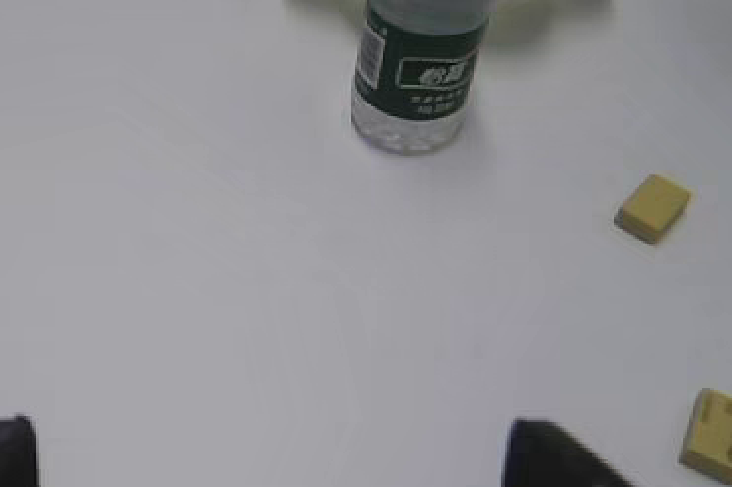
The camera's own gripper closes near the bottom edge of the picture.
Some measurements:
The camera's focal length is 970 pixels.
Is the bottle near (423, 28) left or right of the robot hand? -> right
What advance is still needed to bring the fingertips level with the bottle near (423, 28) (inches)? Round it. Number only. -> 14
